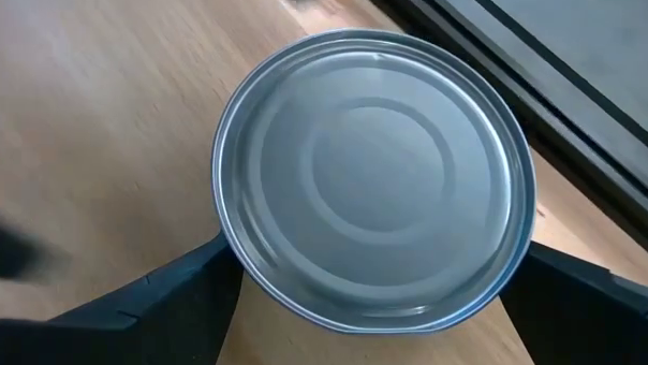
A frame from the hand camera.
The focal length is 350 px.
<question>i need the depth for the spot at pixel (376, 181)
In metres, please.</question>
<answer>~0.095 metres.</answer>
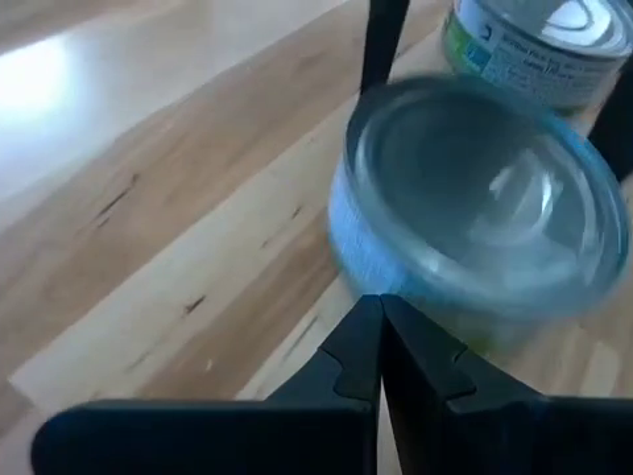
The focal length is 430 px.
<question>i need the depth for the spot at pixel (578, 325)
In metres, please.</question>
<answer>~0.134 metres.</answer>
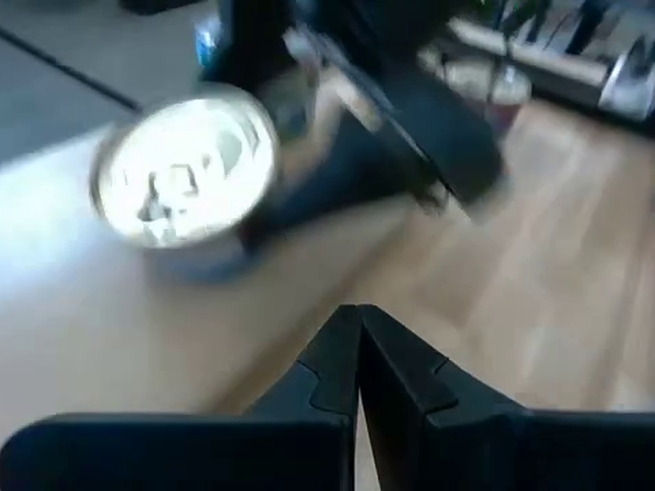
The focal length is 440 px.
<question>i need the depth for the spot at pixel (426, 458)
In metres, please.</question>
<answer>~0.058 metres.</answer>
